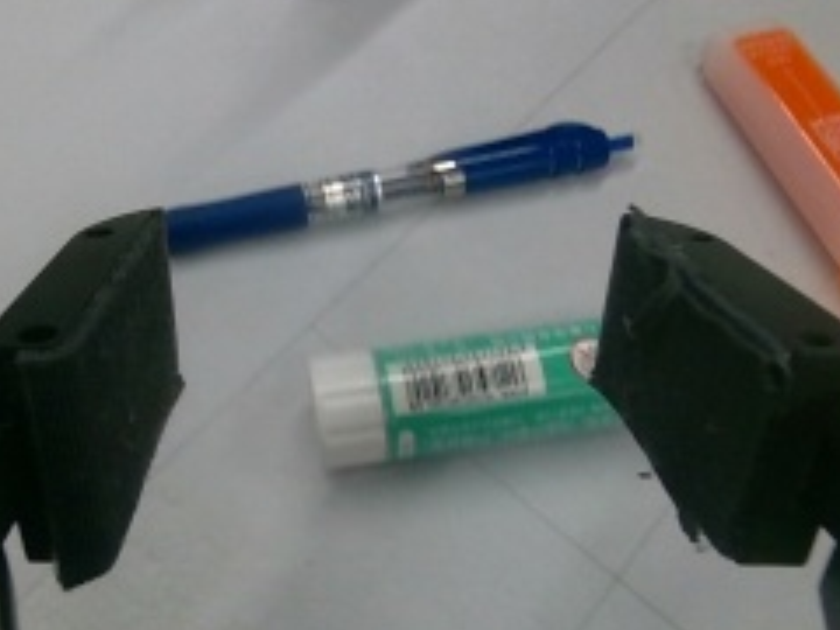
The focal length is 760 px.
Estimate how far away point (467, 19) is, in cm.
24.1
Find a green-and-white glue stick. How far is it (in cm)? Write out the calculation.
Location: (425, 400)
Opposite edges: (455, 337), (470, 444)
Span in pixels = √((470 - 455)² + (444 - 337)²) = 108 px
Physical span ≈ 2.3 cm
Depth = focal length × physical span / span in pixels = 760 × 2.3 / 108 = 16.2 cm
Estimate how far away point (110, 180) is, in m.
0.21
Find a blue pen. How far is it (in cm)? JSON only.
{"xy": [568, 148], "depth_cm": 20.8}
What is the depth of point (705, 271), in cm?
9.2
